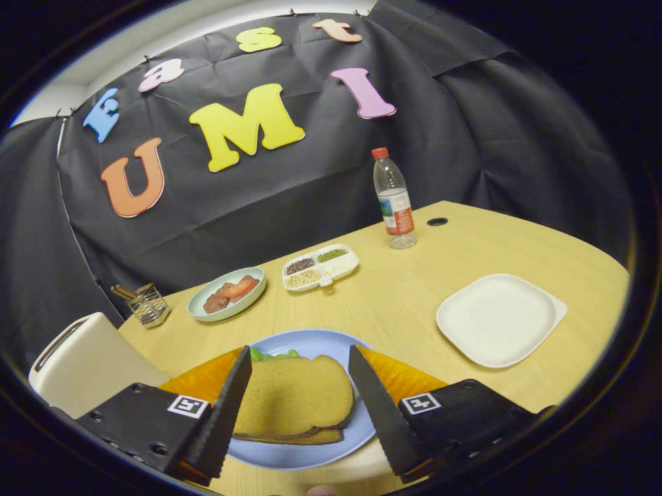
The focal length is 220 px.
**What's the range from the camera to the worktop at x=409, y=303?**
0.290 m.

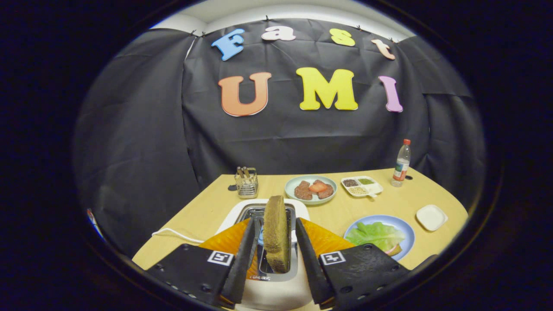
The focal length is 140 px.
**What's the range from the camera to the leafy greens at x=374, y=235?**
0.220 m.

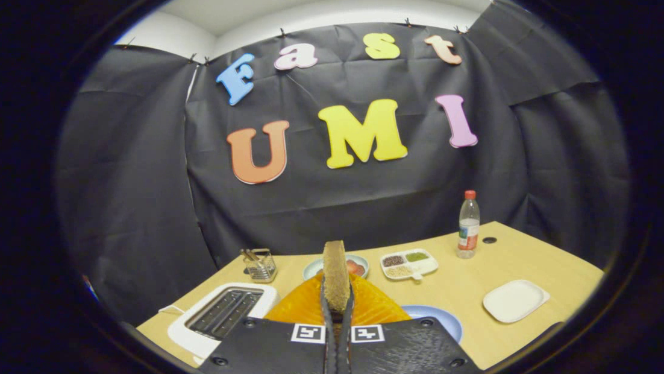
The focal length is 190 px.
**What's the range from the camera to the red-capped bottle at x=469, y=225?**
0.434 m.

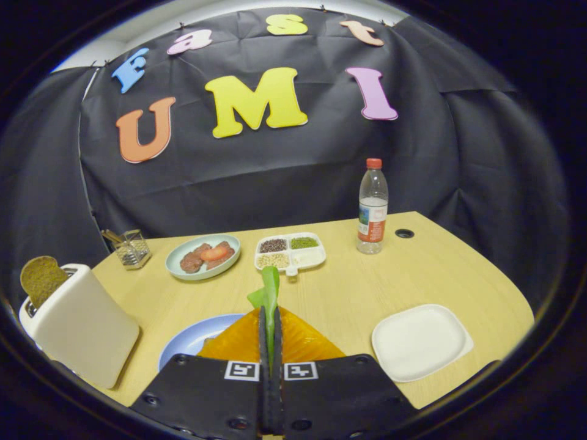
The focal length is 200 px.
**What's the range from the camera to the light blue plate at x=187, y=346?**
0.190 m.

